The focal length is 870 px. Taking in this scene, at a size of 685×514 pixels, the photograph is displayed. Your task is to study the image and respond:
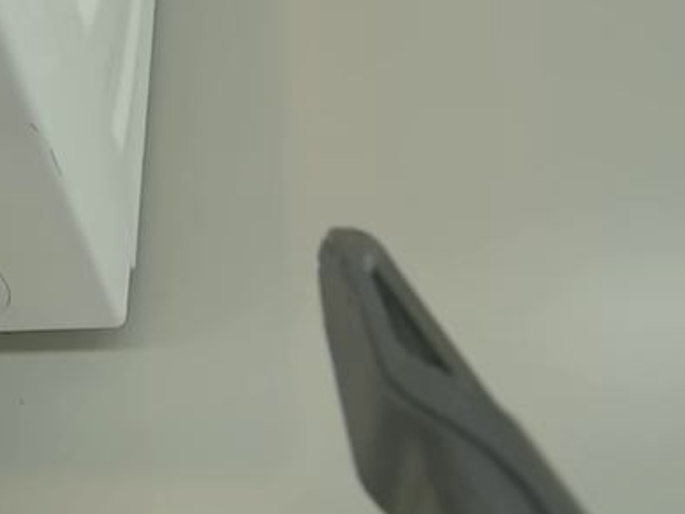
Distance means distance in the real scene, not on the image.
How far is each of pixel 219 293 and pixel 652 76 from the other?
1.046 ft

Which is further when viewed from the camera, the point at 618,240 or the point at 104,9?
the point at 618,240

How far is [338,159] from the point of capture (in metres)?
0.574

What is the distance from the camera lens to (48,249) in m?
0.405

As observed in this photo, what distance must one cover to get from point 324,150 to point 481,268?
4.88 inches

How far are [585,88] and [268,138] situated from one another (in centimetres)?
20.8

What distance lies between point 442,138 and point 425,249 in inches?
3.43

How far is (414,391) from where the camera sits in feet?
0.285

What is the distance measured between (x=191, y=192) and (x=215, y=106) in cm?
7.5

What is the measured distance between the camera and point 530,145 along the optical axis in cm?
58.2

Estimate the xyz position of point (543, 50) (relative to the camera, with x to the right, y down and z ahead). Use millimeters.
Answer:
(136, -142, 626)

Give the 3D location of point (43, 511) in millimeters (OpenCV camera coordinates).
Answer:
(-153, 133, 448)

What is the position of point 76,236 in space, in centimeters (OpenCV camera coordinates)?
(-12.2, -0.8, 39.8)

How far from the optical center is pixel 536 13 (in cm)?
64.5

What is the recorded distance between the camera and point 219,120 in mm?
591

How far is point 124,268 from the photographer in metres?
0.470

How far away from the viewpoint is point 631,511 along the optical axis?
460 millimetres

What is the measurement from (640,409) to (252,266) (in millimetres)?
213

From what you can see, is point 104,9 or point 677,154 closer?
point 104,9

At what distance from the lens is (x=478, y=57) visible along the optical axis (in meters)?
0.622
